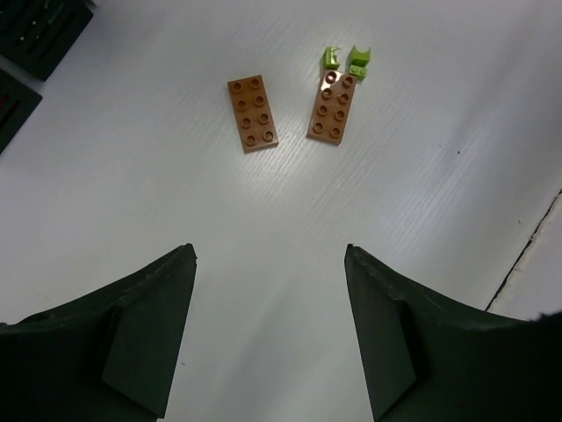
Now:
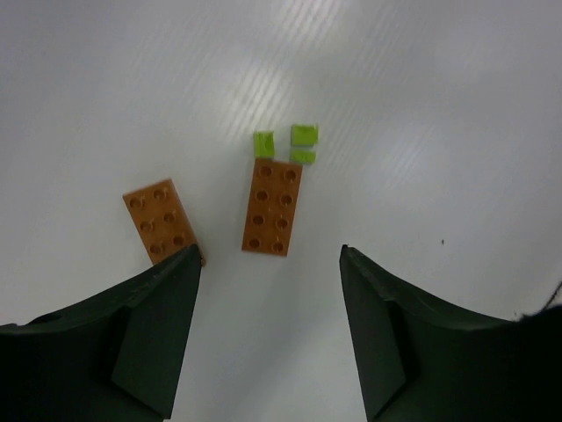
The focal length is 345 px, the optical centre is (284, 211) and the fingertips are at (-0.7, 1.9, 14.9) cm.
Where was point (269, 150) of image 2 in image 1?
[335, 61]
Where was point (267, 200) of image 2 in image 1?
[330, 96]
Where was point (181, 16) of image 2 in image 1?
out of view
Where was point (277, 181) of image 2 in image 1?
[339, 83]
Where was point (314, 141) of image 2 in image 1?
[367, 59]
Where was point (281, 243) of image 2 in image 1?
[338, 128]
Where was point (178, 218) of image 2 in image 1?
[265, 102]
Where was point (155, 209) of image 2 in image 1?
[249, 94]
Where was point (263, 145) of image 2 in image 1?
[331, 56]
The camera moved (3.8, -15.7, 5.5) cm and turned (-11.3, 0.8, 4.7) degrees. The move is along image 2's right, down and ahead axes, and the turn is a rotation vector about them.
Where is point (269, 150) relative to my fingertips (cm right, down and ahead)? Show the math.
In image 1: (335, 61)
Lens distortion: small
With the camera's turn undone = (335, 61) rotated by (11.3, -0.8, -4.7) degrees = (319, -32)
Shift in y = -32 - 150 = -182 px
Pixels from centre = -32 - 211 = -243 px
Depth = (focal length * move down - pixels from centre * move ahead) / shift = (345 * (-15.7) - (-243) * 5.5) / (-182) = (-5416.5 - (-1336.5)) / (-182) = -4080 / (-182) = 22.4 cm
Right of the camera = (x - centre x) * depth / focal length = (269 - 284) * 22.4 / 345 = -1.0 cm
Down from the camera = (y - centre y) * depth / focal length = (150 - 211) * 22.4 / 345 = -4.0 cm
From the fingertips = (right, down, depth) - fingertips = (-1.0, -4.0, 22.4) - (-0.7, 1.9, 14.9) = (-0.3, -5.9, 7.5) cm
Between the fingers? no
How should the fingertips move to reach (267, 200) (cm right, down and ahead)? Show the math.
In image 1: (330, 96)
Lens distortion: small
With the camera's turn undone = (330, 96) rotated by (11.3, -0.8, -4.7) degrees = (316, 11)
Shift in y = 11 - 200 = -189 px
Pixels from centre = 11 - 211 = -200 px
Depth = (focal length * move down - pixels from centre * move ahead) / shift = (345 * (-15.7) - (-200) * 5.5) / (-189) = (-5416.5 - (-1100)) / (-189) = -4316.5 / (-189) = 22.8 cm
Right of the camera = (x - centre x) * depth / focal length = (267 - 284) * 22.8 / 345 = -1.1 cm
Down from the camera = (y - centre y) * depth / focal length = (200 - 211) * 22.8 / 345 = -0.7 cm
From the fingertips = (right, down, depth) - fingertips = (-1.1, -0.7, 22.8) - (-0.7, 1.9, 14.9) = (-0.4, -2.6, 7.9) cm
Between the fingers? no
